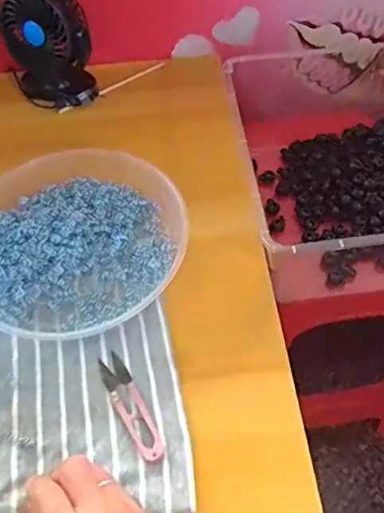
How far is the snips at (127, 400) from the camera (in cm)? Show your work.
Edge pixels: (101, 359), (156, 462)
Physical size ~ 10.0 cm
Size in pixels = sqrt((156 - 101)**2 + (462 - 359)**2) = 117 px
Focal length ~ 520 px
Distance = focal length * physical size / size in pixels = 520 * 10.0 / 117 = 44.4 cm
